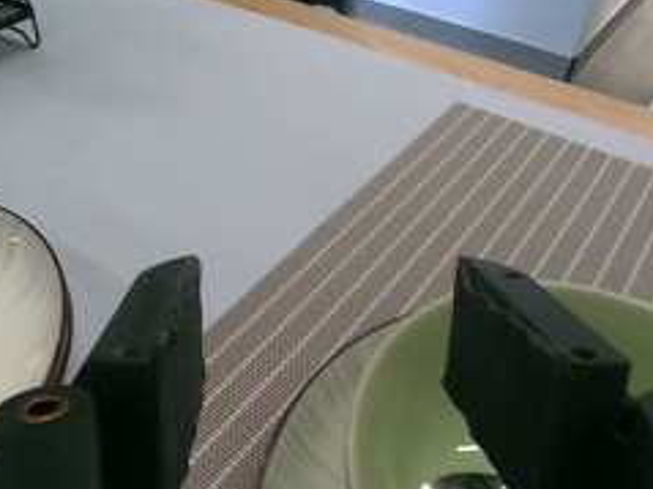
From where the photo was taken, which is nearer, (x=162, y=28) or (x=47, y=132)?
(x=47, y=132)

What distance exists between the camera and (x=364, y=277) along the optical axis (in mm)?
285

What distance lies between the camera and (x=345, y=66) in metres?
0.442

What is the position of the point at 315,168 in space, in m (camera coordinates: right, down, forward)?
(-0.007, -0.044, 0.348)

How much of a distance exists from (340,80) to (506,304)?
0.361 metres

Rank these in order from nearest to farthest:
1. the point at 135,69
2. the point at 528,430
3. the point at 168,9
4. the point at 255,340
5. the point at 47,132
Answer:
the point at 528,430, the point at 255,340, the point at 47,132, the point at 135,69, the point at 168,9

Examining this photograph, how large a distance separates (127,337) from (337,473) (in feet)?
0.465

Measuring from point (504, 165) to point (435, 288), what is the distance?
0.113 metres

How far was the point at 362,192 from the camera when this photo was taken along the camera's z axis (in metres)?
0.333

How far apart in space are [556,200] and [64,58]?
13.99 inches

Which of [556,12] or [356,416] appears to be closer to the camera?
[356,416]

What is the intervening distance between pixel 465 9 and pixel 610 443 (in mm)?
1926

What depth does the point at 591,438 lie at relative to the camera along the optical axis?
2.88 inches

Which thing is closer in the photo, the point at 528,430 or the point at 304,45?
the point at 528,430

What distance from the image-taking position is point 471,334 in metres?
0.094

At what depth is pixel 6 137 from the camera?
35.5cm

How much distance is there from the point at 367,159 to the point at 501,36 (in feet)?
5.303

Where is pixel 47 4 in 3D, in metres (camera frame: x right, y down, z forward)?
(-0.243, -0.210, 0.504)

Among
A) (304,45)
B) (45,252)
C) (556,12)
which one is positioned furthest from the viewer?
(556,12)

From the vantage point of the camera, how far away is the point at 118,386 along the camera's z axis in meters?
0.070

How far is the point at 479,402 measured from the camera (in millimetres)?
91

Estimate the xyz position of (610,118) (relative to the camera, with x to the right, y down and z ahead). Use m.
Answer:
(0.201, -0.089, 0.444)

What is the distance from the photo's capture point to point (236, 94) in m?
0.405
